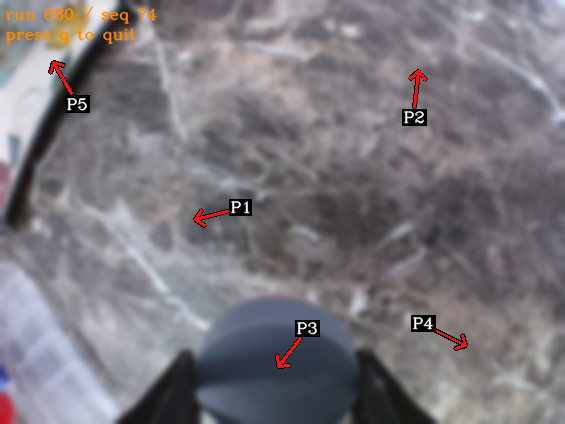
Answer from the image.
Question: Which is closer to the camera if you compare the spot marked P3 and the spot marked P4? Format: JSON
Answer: {"value": "spot marked P3"}

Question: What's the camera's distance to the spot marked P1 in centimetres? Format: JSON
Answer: {"value_cm": 16.4}

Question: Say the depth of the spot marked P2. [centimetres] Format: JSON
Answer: {"value_cm": 16.0}

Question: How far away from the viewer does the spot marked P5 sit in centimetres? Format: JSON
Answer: {"value_cm": 17.7}

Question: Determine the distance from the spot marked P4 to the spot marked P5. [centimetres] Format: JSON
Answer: {"value_cm": 35.4}

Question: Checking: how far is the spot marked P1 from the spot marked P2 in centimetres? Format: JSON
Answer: {"value_cm": 16.2}

